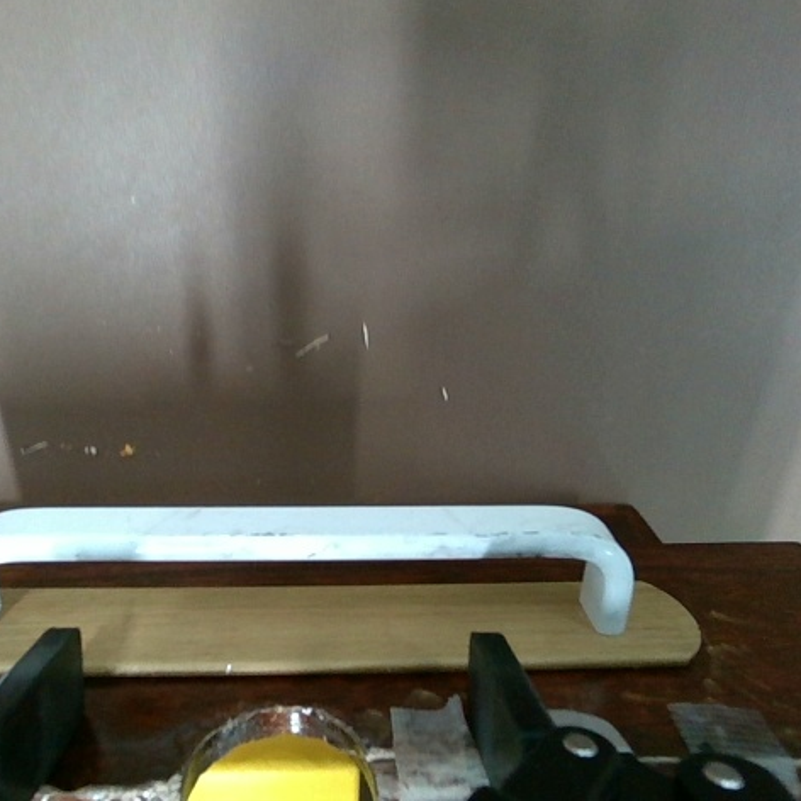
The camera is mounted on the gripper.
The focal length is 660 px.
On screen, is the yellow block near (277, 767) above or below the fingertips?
below
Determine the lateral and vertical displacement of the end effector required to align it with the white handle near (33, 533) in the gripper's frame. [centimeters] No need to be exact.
left by 6 centimeters; up by 3 centimeters
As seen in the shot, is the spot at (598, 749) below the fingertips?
yes
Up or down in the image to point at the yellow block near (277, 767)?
down
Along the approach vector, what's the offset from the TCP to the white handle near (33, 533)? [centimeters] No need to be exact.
1 centimeter
